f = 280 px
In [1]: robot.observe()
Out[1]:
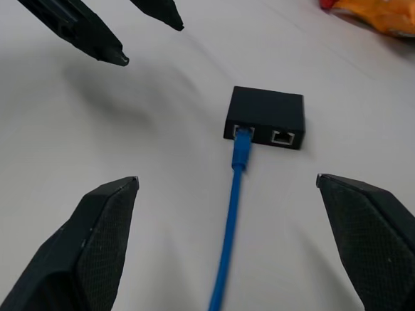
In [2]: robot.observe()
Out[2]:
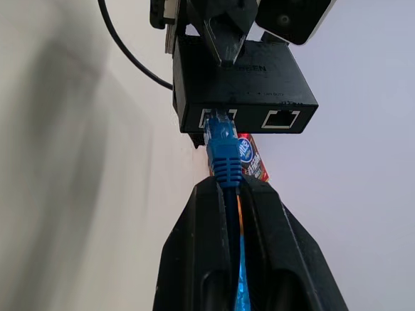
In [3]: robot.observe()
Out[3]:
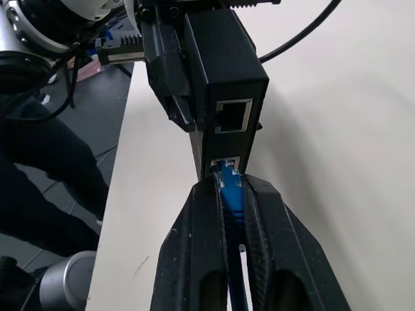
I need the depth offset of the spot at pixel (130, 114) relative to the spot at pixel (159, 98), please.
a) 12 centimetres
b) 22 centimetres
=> b
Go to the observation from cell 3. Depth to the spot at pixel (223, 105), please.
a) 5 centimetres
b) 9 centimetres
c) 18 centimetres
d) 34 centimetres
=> b
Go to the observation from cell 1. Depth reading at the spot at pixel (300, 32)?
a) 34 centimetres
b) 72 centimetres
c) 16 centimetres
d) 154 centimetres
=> a
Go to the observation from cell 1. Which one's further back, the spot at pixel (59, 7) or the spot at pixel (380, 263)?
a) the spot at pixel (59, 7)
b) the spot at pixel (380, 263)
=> a
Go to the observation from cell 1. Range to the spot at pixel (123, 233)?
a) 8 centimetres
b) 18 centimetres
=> a
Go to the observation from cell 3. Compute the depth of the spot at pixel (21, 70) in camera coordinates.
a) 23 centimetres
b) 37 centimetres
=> a
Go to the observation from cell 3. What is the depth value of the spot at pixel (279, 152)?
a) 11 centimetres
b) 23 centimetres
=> b
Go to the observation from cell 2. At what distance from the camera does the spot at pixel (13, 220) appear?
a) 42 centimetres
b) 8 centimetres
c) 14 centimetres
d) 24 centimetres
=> c
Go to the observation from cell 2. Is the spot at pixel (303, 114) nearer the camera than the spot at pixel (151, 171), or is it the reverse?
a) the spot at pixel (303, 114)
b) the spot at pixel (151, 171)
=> a
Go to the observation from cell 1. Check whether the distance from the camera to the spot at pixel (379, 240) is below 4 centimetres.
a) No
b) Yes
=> a
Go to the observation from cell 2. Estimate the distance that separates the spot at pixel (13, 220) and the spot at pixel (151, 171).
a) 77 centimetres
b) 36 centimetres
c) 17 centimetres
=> c
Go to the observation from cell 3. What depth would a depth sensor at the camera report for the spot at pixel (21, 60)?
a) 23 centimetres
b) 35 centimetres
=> a
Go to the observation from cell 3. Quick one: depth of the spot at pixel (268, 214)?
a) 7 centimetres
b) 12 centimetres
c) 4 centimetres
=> a
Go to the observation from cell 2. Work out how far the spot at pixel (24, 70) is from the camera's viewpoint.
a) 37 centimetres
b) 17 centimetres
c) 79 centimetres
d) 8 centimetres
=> b
